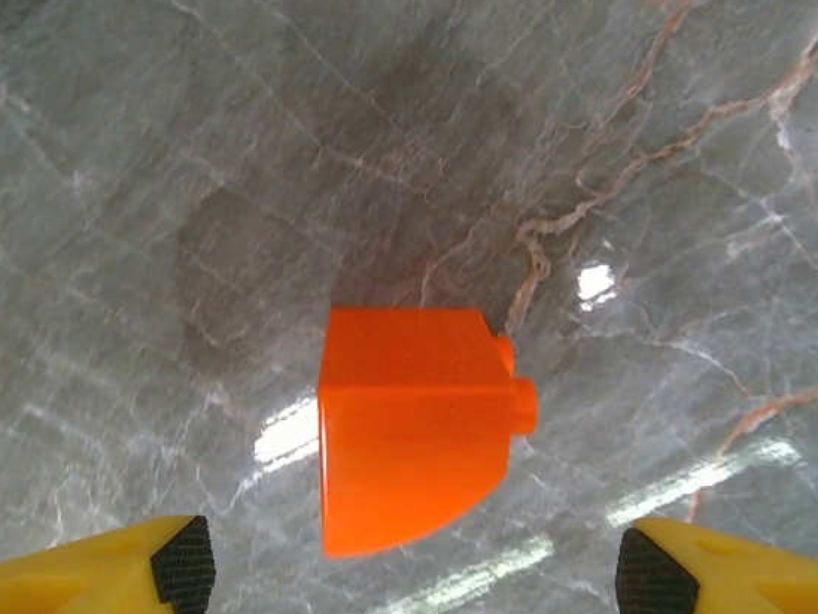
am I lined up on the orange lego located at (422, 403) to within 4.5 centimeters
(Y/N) Y.
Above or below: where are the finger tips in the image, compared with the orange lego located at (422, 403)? Below.
